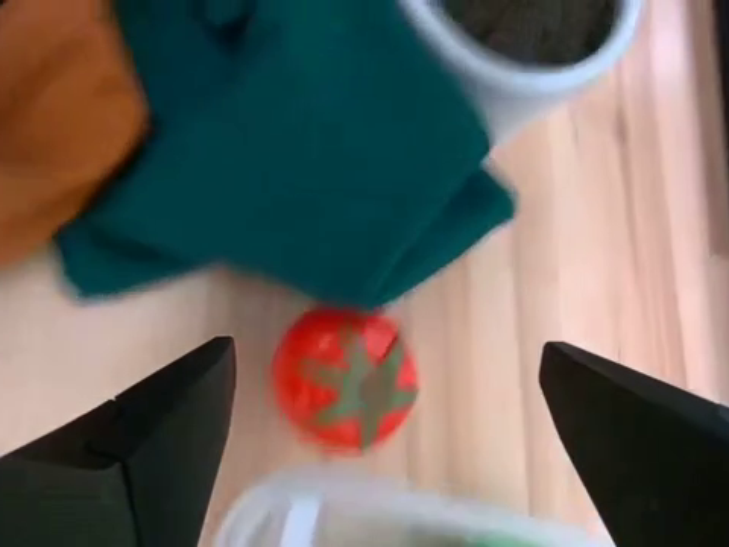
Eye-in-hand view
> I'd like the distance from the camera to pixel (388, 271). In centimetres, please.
15.9 cm
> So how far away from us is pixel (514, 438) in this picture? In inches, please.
9.2 in
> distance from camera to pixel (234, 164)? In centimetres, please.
15.9 cm
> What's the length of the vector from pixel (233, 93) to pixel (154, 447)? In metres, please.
0.123 m
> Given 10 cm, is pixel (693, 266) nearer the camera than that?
No
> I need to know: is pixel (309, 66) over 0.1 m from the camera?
Yes
